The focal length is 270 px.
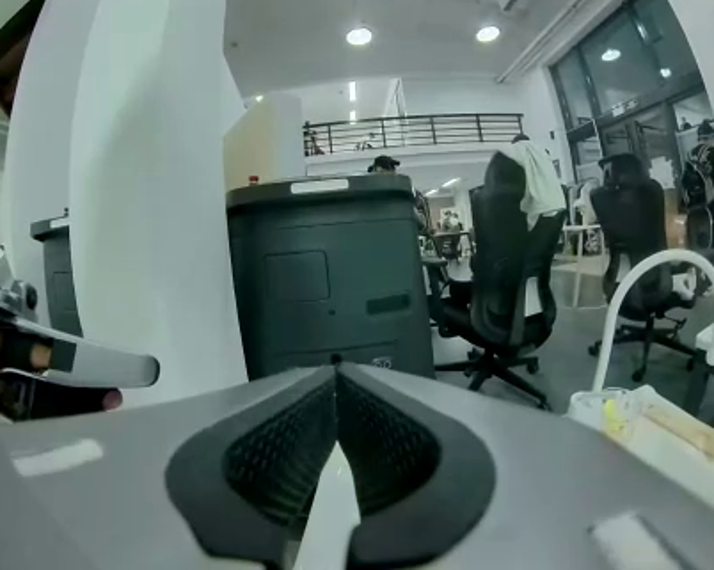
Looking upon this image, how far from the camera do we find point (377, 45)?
4.347m

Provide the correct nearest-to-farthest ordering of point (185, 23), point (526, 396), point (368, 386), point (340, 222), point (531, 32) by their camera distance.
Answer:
point (368, 386) → point (185, 23) → point (340, 222) → point (526, 396) → point (531, 32)

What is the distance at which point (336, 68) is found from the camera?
16.257ft

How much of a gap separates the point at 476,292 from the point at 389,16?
18.762ft

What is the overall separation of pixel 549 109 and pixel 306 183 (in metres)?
6.933

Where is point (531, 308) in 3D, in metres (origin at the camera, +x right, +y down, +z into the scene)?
(0.712, 0.115, 1.023)

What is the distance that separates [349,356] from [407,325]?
16.8cm

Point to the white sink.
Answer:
[691, 450]

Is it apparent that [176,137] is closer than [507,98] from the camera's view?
Yes

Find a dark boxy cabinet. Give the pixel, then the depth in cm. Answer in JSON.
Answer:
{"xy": [320, 276], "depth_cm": 64.2}

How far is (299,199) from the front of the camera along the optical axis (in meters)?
0.589

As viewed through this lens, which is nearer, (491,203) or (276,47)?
(491,203)

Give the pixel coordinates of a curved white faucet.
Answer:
(613, 308)

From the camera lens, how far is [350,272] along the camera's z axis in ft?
2.141

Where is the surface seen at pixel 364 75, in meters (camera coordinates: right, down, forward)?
(0.266, -4.886, 5.157)

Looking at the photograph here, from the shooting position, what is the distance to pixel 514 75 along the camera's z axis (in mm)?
4856

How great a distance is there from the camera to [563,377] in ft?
4.328

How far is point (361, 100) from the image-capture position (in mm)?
5487

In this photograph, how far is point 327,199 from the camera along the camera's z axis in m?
0.603

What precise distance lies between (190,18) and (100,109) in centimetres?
27.1
